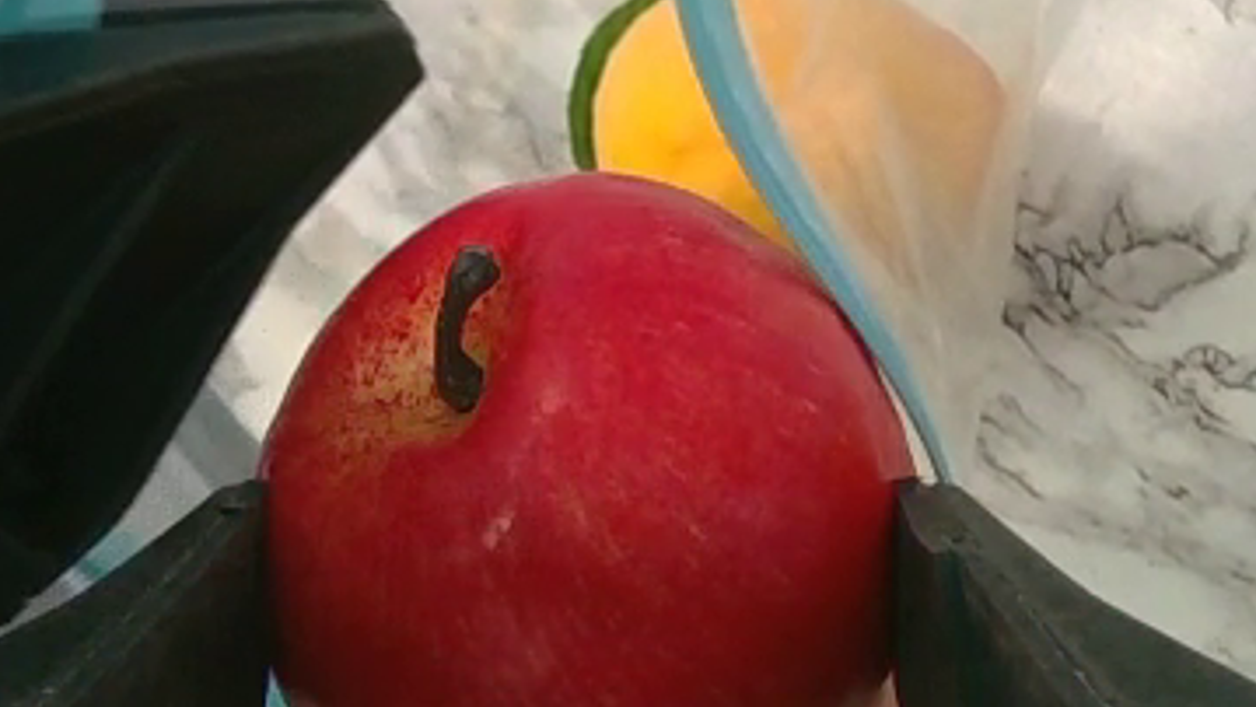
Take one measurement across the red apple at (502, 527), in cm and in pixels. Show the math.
Physical size: about 5.9 cm
Edge pixels: (272, 543), (890, 502)
Size in pixels = sqrt((890 - 272)^2 + (543 - 502)^2) = 619 px
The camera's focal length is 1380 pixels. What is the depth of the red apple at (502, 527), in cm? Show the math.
Depth = focal length * physical size / size in pixels = 1380 * 5.9 / 619 = 13.2 cm
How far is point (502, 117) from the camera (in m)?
0.43
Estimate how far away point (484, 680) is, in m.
0.12
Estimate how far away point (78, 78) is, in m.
0.14
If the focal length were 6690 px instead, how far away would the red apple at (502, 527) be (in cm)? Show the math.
Depth = focal length * physical size / size in pixels = 6690 * 5.9 / 619 = 63.8 cm
